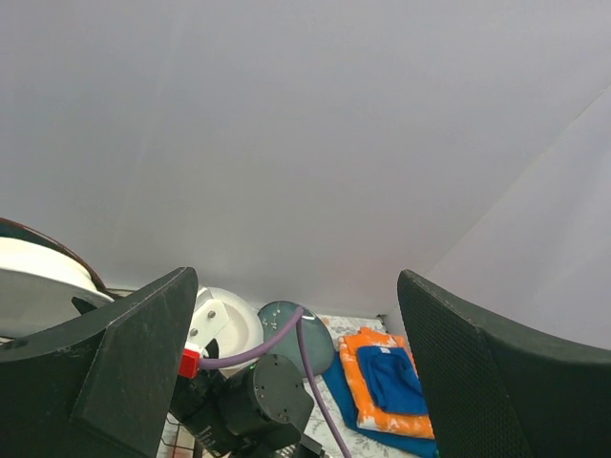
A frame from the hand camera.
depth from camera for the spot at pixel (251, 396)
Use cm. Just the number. 29.4
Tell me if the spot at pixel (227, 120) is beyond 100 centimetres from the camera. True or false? False
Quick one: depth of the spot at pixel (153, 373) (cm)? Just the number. 10.8
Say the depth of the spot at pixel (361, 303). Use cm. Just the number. 111.6
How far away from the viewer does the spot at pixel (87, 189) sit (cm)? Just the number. 67.0
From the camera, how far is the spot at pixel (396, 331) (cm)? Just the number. 115.3
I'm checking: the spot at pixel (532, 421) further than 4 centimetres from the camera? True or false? True
